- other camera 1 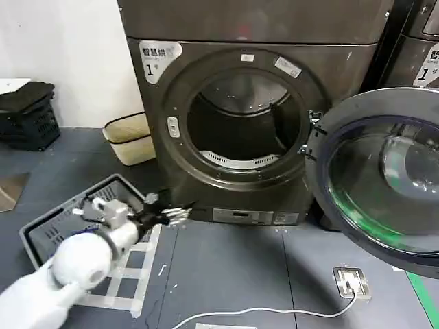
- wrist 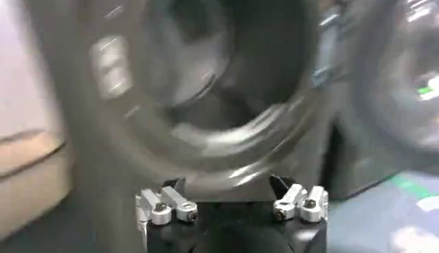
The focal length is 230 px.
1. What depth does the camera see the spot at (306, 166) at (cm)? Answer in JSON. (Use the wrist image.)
{"estimate_cm": 64.1}
